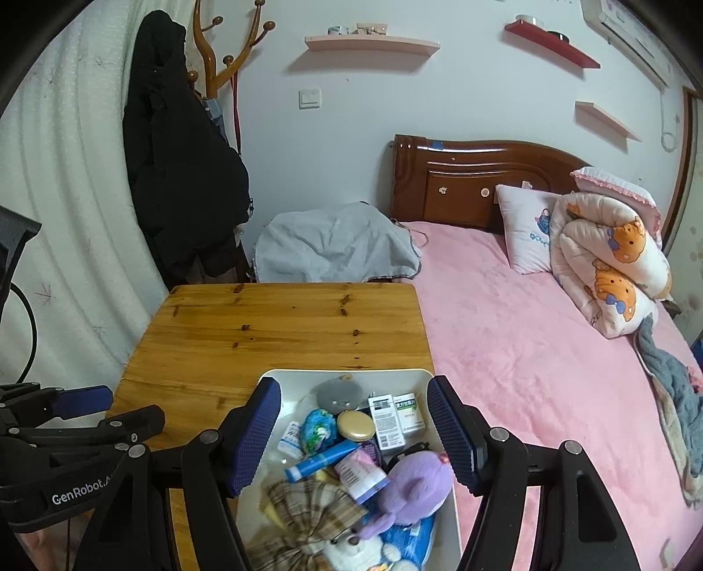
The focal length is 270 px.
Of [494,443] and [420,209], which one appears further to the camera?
[420,209]

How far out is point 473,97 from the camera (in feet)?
2.669

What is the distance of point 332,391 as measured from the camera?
0.363m

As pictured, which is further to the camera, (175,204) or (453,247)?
(453,247)

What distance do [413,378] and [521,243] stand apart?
2.894 ft

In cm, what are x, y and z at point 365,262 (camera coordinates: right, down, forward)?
(3.6, -15.4, 89.2)

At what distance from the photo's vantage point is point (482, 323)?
2.339 ft

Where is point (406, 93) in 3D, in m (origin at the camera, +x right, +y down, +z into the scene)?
(0.211, -0.879, 0.843)

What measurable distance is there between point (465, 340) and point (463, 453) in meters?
0.647

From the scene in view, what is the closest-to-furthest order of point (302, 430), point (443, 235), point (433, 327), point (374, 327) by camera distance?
point (302, 430) < point (374, 327) < point (433, 327) < point (443, 235)

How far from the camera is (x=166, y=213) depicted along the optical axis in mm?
559

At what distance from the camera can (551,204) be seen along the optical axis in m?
0.900

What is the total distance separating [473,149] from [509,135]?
0.788 ft

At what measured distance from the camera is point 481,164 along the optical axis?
3.064 feet

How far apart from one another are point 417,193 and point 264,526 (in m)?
1.165

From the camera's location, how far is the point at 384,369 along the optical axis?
18.59 inches

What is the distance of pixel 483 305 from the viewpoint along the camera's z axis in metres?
0.768
